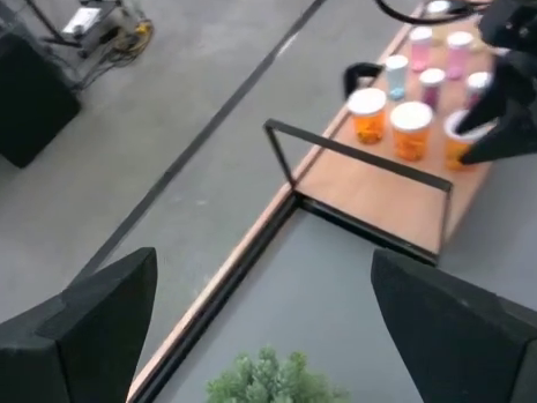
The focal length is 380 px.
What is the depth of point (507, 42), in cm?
27.8
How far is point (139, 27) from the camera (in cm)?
292.5
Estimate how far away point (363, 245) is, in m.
0.49
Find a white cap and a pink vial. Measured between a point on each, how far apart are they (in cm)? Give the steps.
White cap: at (365, 103), depth ≈ 48.1 cm
Pink vial: at (419, 37), depth ≈ 52.2 cm
Offset in the image plane ≈ 13.9 cm
Depth offset = 52.2 - 48.1 = 4.1 cm
Straight-line distance = √(offset in the image plane² + depth offset²) = √(13.9² + 4.1²) = 14.5 cm
